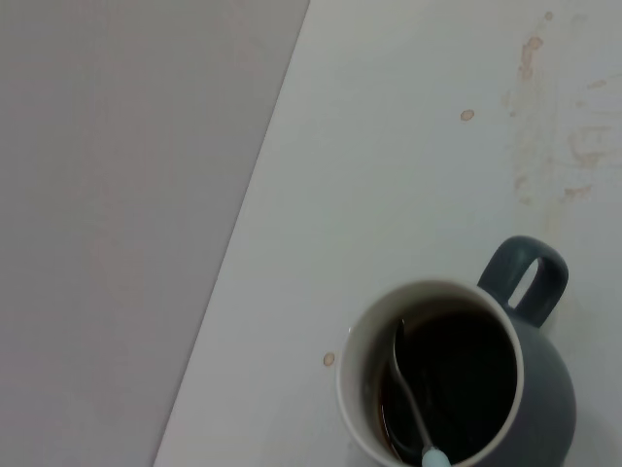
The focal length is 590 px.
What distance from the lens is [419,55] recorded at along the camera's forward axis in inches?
16.93

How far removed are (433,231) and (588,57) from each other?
13.7 centimetres

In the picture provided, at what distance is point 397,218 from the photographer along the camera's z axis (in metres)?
0.38

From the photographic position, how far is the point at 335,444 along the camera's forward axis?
1.127 feet

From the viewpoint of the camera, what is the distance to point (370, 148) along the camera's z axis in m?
0.42

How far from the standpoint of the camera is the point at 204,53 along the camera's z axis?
424 mm

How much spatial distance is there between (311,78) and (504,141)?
0.18 m

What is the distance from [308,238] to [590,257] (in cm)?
18.0

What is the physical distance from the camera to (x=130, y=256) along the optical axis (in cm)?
38.0

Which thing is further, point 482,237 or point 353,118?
point 353,118

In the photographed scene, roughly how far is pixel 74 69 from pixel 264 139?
0.18m

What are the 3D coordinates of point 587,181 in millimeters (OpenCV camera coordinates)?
(154, -30, 325)

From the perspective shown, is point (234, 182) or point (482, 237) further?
point (234, 182)

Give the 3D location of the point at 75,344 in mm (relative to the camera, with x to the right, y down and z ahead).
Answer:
(-134, 64, 350)

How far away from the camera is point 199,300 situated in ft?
1.42

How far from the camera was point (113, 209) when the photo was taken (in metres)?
0.37

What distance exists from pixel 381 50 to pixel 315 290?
19.4 cm

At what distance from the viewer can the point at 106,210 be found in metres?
0.36

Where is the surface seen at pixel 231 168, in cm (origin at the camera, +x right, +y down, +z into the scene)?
(-5.6, -5.2, 45.6)

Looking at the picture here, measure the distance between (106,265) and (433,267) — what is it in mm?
199

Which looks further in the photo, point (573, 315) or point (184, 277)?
point (184, 277)
